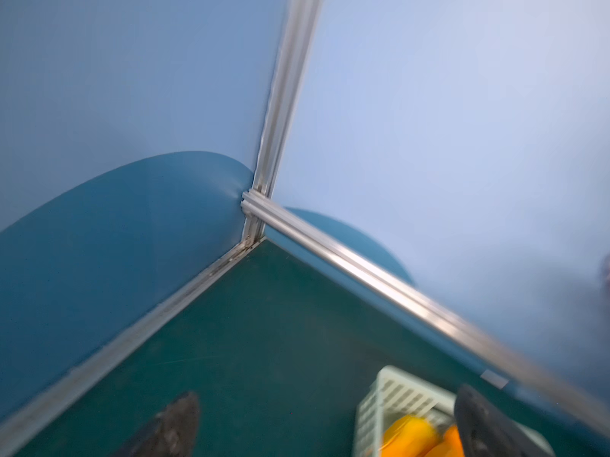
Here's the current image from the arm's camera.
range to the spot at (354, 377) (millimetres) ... 364
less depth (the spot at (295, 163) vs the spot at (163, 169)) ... spot at (163, 169)
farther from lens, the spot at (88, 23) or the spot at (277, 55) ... spot at (277, 55)
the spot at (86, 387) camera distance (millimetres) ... 278
